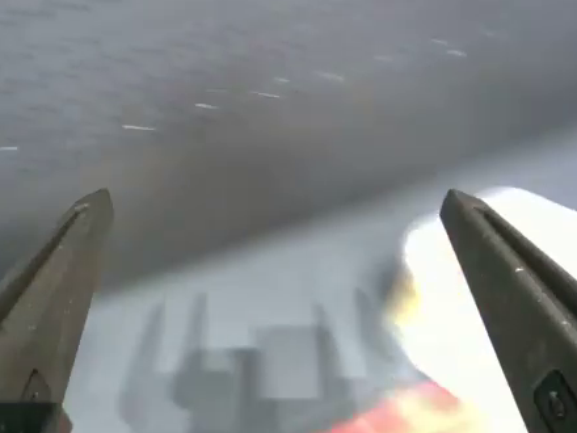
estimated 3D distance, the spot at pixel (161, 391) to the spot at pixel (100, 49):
11.0in
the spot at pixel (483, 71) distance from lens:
20.5in
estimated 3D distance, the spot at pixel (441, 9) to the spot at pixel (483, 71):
4.1in
